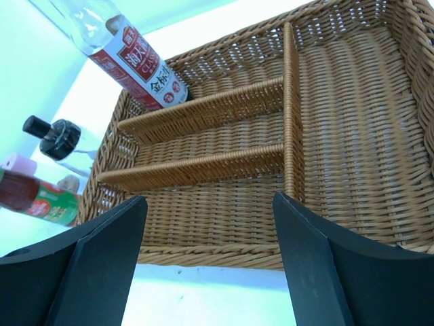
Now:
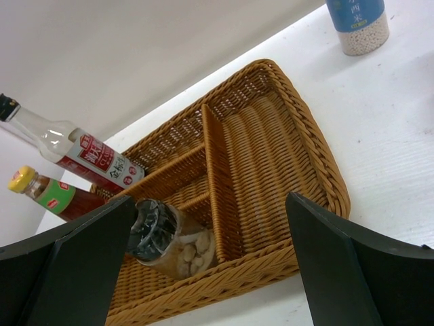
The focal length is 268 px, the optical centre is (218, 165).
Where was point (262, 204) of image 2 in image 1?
[338, 175]
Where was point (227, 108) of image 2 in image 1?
[313, 36]
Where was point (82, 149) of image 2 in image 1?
[124, 45]
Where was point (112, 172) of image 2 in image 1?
[153, 84]
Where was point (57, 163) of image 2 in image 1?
[90, 56]
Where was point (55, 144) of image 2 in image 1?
[91, 30]
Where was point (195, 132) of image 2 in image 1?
[260, 57]
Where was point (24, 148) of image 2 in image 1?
[43, 24]
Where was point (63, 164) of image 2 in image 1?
[97, 59]
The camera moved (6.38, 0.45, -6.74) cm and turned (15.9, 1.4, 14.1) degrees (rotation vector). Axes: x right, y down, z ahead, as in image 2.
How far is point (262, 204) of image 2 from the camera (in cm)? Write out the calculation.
Same point in image 1: (338, 175)
Lens distortion: small
With the camera's turn undone = (338, 175) rotated by (-15.9, -1.4, -14.1) degrees = (342, 221)
Disparity in x = 342 - 262 = 80 px
Pixels from centre = 342 - 218 = 124 px
Depth = (focal length * move right - pixels from centre * move ahead) / disparity = (268 * 6.38 - 124 * (-6.74)) / 80 = (1709.84 - (-835.76)) / 80 = 2545.6 / 80 = 31.8 cm
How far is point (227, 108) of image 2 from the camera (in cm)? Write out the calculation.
Same point in image 1: (313, 36)
Lens distortion: small
With the camera's turn undone = (313, 36) rotated by (-15.9, -1.4, -14.1) degrees = (275, 103)
Disparity in x = 275 - 227 = 48 px
Pixels from centre = 275 - 218 = 57 px
Depth = (focal length * move right - pixels from centre * move ahead) / disparity = (268 * 6.38 - 57 * (-6.74)) / 48 = (1709.84 - (-384.18)) / 48 = 2094.02 / 48 = 43.6 cm
